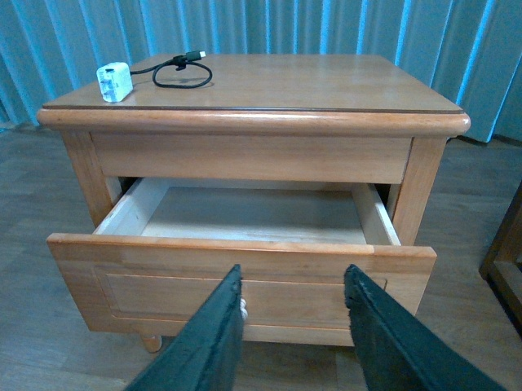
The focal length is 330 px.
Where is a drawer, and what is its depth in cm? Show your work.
Pixel: (139, 276)
Edges: (55, 256), (432, 266)
Span in pixels = sqrt((432 - 55)^2 + (266 - 256)^2) = 377 px
Actual span: about 36.4 cm
Distance from the camera = focal length * actual span / span in pixels = 330 * 36.4 / 377 = 31.9 cm
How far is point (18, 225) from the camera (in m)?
1.030
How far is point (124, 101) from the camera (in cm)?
37.4
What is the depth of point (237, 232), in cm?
48.9
